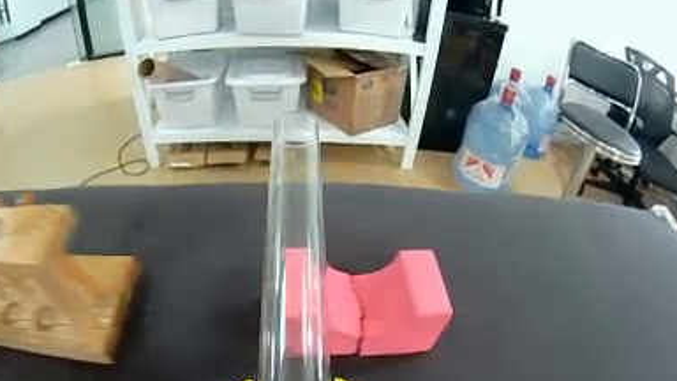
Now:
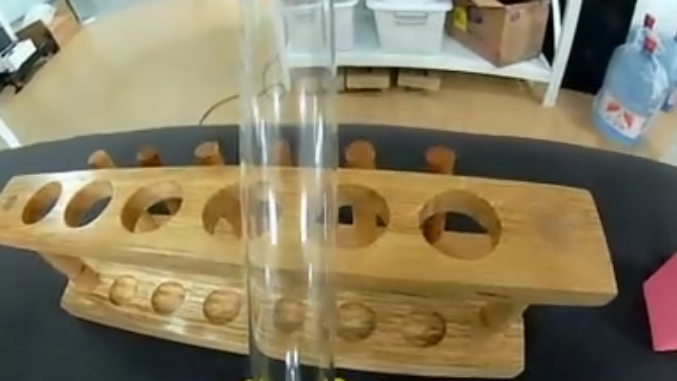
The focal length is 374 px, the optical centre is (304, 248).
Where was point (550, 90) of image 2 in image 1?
[407, 153]
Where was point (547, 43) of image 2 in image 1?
[404, 107]
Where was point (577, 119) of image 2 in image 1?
[437, 177]
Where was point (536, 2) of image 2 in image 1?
[391, 69]
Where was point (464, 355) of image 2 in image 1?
[64, 339]
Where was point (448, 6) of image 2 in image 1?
[302, 79]
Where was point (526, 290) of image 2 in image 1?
out of view
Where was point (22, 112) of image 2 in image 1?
out of view
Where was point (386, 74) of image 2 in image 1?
[245, 149]
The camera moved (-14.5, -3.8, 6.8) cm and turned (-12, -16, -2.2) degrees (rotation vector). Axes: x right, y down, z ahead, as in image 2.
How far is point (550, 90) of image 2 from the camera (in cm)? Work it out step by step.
In image 1: (407, 153)
Lens distortion: too large to triangulate
Depth ≈ 119.0 cm
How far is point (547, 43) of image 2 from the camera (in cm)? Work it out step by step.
In image 1: (404, 107)
Lens distortion: too large to triangulate
Depth ≈ 116.5 cm
